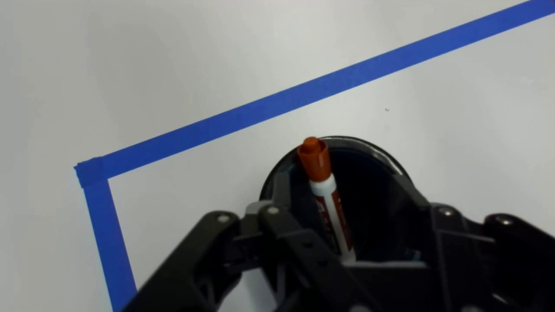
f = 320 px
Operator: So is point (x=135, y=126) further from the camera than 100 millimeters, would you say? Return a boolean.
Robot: true
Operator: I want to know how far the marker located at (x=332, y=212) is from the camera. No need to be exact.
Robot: 217 millimeters
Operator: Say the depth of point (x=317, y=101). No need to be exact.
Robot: 318 millimeters
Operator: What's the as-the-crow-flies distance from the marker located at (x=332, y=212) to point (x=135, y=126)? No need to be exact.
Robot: 213 millimeters
